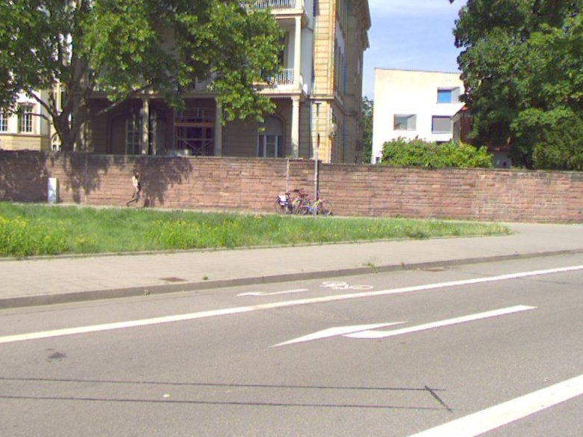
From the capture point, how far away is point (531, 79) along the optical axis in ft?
124

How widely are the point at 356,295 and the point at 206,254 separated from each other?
169 inches

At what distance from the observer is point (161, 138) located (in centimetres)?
4454

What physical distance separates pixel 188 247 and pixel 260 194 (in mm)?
17383

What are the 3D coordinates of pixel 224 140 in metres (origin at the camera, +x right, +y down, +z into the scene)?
(-4.13, -4.61, 45.07)

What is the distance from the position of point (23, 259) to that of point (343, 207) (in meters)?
21.3

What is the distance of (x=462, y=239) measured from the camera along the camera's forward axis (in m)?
21.0

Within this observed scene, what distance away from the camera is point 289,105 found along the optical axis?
44.5 m

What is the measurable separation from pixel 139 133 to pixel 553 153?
72.8 feet

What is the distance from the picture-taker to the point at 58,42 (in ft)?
100

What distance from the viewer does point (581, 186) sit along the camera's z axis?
35.7m

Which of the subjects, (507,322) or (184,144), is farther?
(184,144)

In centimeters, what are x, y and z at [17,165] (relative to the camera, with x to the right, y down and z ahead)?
(-1289, -240, 3359)

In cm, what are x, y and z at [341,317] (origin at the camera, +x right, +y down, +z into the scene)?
(57, 113, 905)

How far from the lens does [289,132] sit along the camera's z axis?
146 ft

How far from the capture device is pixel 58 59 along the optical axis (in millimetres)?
30841

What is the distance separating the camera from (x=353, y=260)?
1505 cm

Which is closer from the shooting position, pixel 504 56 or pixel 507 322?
pixel 507 322

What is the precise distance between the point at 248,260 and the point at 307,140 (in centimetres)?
3111

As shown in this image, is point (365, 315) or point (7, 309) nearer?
point (7, 309)

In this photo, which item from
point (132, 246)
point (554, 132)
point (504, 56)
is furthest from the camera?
point (504, 56)

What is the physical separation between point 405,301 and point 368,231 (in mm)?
9034

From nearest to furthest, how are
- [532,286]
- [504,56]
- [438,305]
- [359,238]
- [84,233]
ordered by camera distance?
[438,305], [532,286], [84,233], [359,238], [504,56]
